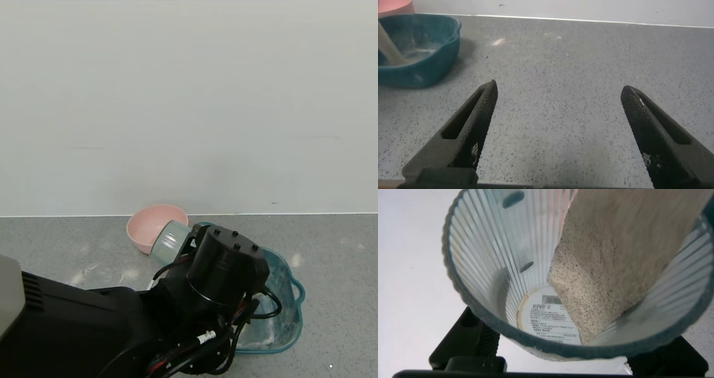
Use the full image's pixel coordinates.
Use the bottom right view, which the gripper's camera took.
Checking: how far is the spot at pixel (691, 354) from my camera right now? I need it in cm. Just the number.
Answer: 7.2
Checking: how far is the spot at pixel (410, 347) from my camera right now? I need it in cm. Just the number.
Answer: 35.6
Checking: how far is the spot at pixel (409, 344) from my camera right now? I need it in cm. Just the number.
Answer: 35.5
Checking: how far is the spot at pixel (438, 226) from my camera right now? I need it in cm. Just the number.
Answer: 33.2
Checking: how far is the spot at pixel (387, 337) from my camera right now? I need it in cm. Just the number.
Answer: 35.1
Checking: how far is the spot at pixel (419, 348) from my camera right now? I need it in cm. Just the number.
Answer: 35.6
